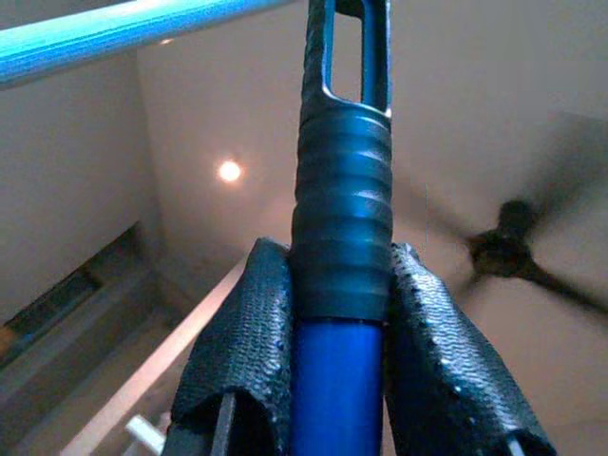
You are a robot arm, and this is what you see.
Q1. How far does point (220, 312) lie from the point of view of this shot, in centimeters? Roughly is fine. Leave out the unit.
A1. 7

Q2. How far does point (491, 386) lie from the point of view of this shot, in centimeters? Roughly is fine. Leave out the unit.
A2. 6

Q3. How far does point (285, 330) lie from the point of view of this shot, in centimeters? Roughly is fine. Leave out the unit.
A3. 7

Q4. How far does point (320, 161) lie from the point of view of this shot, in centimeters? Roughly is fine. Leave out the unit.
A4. 8

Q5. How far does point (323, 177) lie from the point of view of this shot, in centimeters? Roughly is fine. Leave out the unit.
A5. 8

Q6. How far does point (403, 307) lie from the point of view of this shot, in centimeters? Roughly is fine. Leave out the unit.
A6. 7

